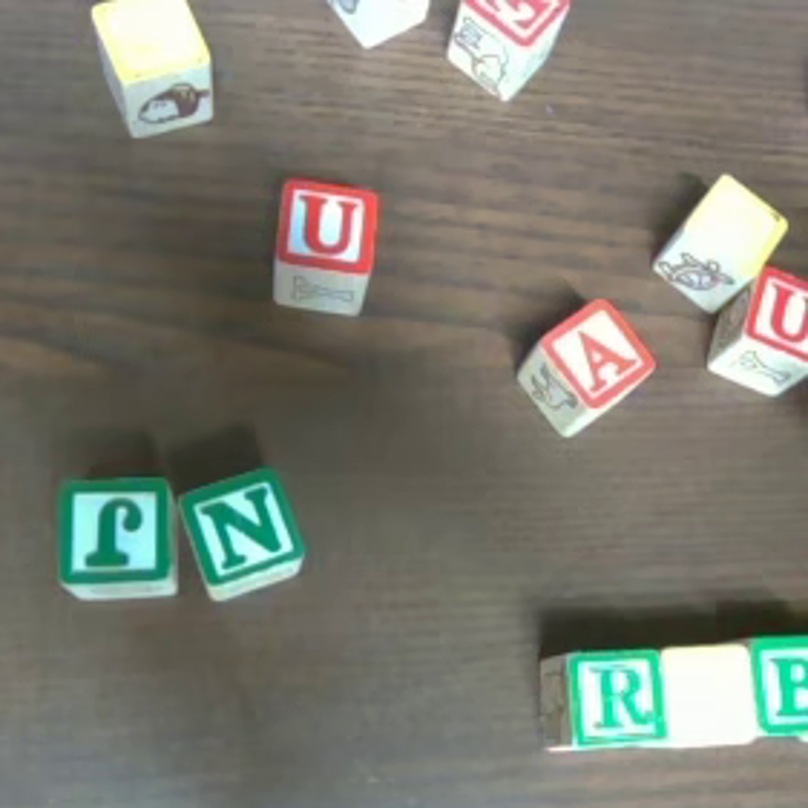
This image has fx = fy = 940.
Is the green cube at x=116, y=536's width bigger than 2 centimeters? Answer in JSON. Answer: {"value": true}
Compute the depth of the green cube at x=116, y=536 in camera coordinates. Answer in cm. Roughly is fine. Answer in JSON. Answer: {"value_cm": 26}
